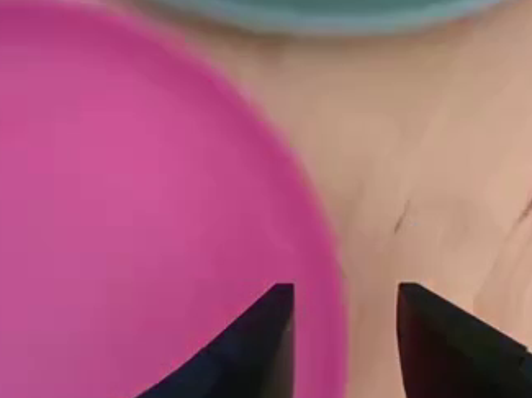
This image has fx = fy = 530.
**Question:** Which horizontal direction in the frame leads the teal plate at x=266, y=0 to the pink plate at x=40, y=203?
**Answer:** left

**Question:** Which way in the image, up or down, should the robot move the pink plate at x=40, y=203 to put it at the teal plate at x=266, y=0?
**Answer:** up

